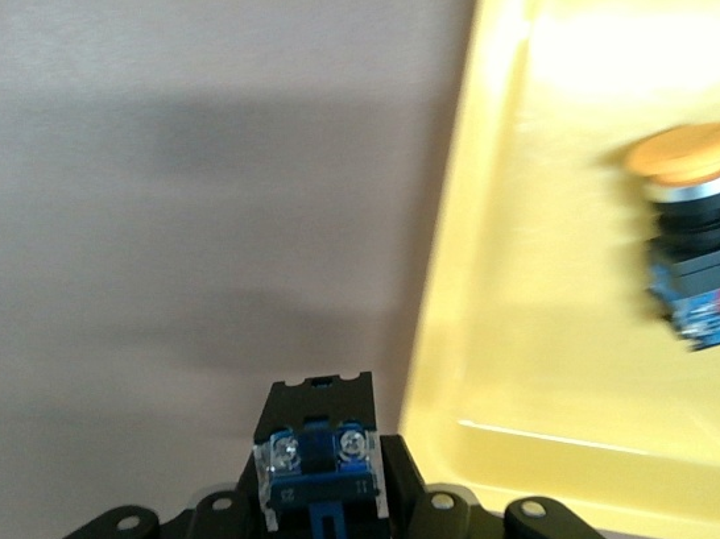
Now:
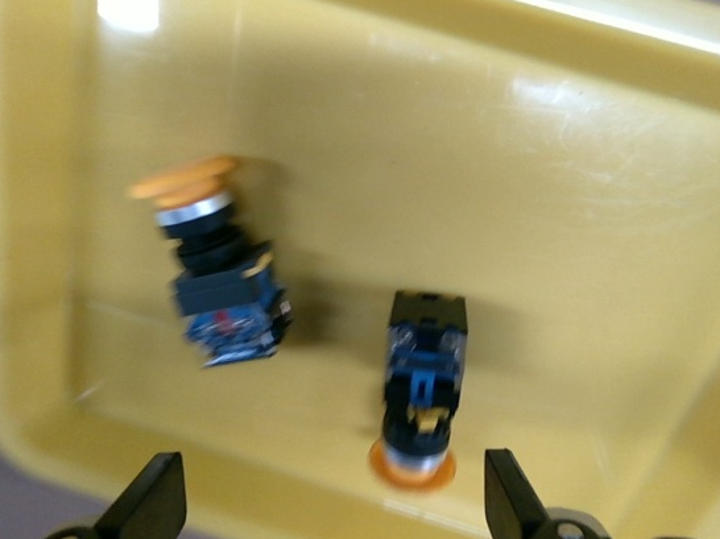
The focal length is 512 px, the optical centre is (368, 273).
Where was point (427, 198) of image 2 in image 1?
out of view
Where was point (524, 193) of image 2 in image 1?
out of view
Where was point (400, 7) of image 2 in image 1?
out of view
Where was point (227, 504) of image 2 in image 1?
[668, 503]
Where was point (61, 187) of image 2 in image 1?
[499, 185]
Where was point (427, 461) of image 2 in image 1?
out of view
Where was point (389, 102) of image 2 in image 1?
out of view
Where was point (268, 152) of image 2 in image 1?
out of view
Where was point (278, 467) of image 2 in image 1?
[690, 458]
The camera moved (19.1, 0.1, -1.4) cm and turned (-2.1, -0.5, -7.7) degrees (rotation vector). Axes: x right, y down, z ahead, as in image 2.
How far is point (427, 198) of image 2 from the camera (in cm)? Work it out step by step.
Match in image 1: out of view, so can't triangulate
Depth ≈ 20.2 cm
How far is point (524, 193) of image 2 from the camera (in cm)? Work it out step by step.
Match in image 1: out of view, so can't triangulate
Depth ≈ 19.5 cm
